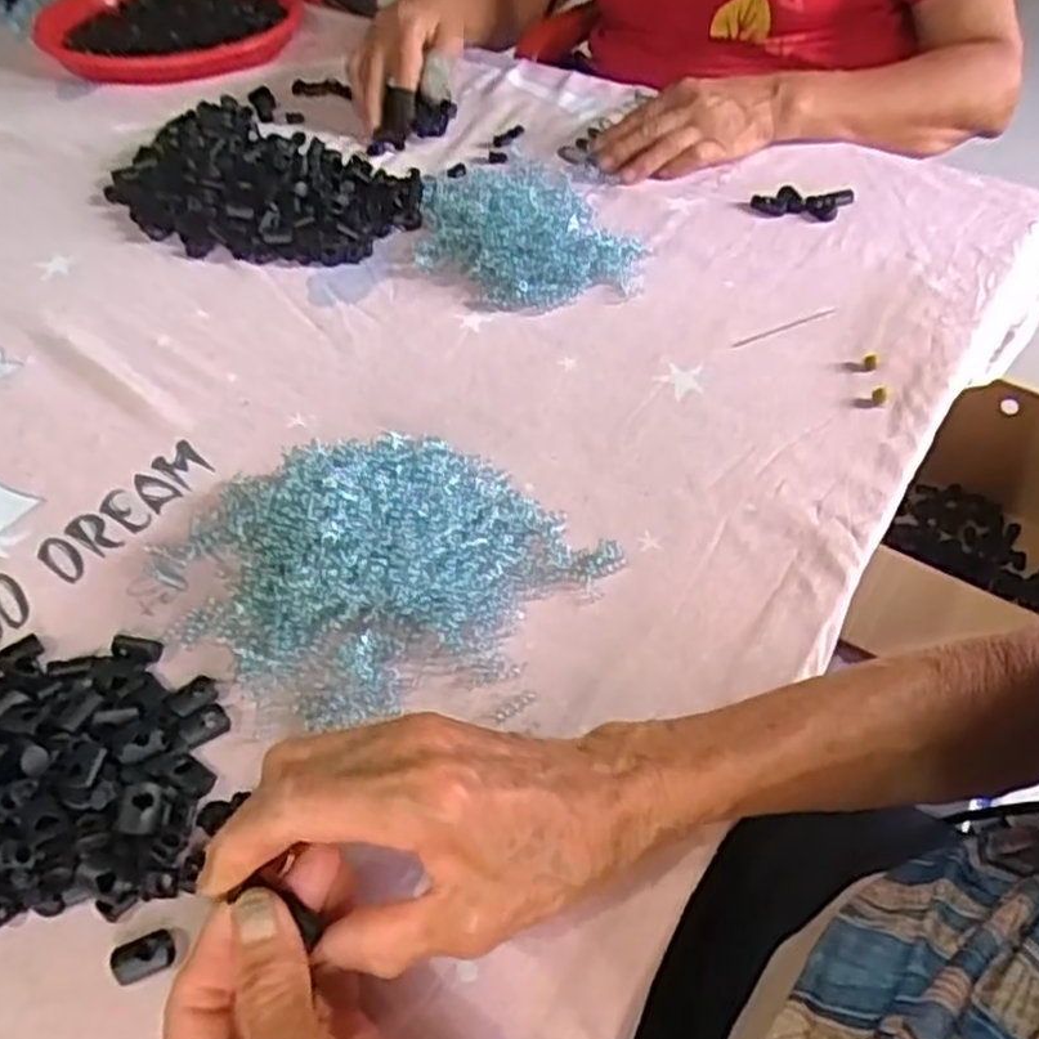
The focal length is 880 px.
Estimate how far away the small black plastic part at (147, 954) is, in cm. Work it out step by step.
Edge pixels: (110, 971), (177, 943)
Actual size ≈ 2.7 cm
Size in pixels = sqrt((177 - 110)^2 + (971 - 943)^2) = 73 px
Distance = focal length * actual size / size in pixels = 880 * 2.7 / 73 = 32.5 cm
